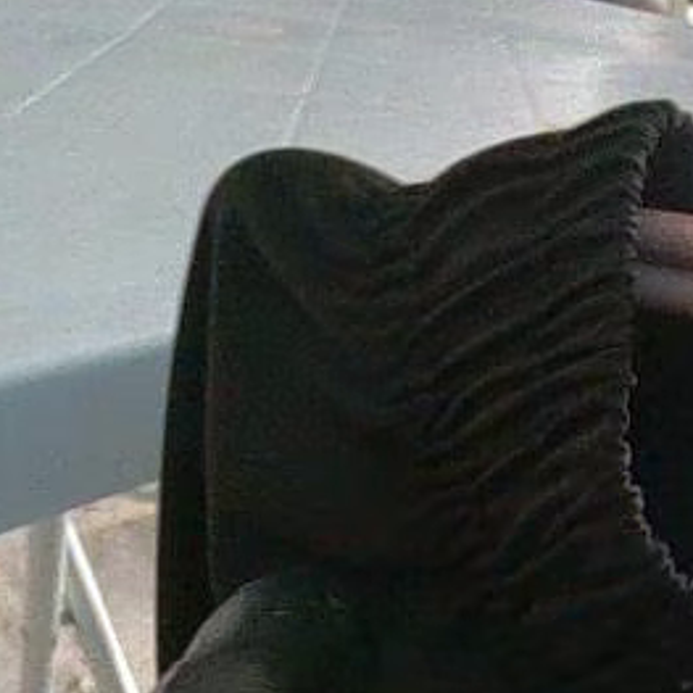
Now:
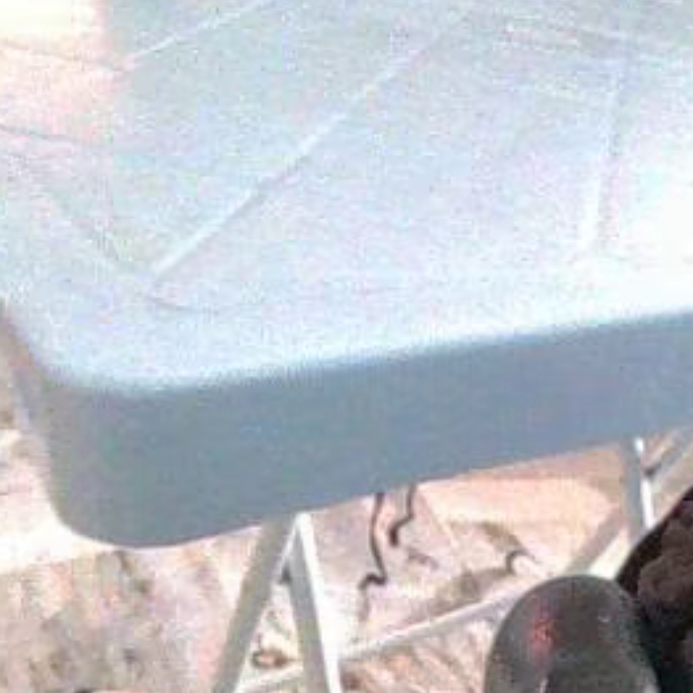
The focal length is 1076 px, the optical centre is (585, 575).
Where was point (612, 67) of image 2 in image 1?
[313, 54]
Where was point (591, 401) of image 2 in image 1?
hidden
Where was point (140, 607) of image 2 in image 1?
out of view
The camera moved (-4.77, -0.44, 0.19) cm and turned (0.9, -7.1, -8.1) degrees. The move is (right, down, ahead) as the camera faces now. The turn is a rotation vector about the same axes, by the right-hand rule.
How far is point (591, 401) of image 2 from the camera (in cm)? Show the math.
Same point in image 1: hidden, so can't triangulate
Depth by eye ≈ 31.9 cm
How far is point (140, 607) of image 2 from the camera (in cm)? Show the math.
Same point in image 1: out of view, so can't triangulate
Depth by eye ≈ 122.2 cm
